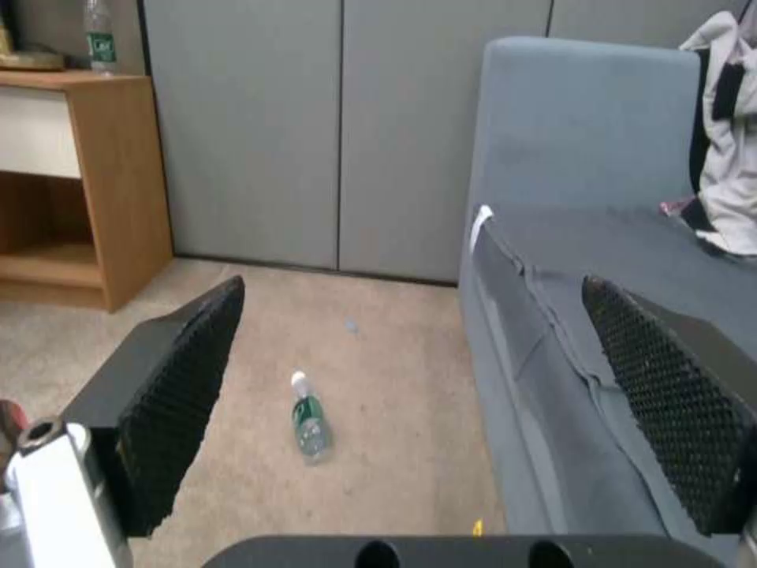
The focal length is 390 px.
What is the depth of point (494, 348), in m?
0.721
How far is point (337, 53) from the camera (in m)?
1.093
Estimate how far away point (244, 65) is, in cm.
112.2
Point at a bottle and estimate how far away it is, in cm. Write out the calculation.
Position in the image: (311, 428)
Edges: (292, 419), (322, 412)
Span in pixels = sqrt((322 - 292)^2 + (419 - 412)^2) = 31 px
Physical span ≈ 5.8 cm
Distance from the camera = focal length * physical span / span in pixels = 390 * 5.8 / 31 = 73.0 cm
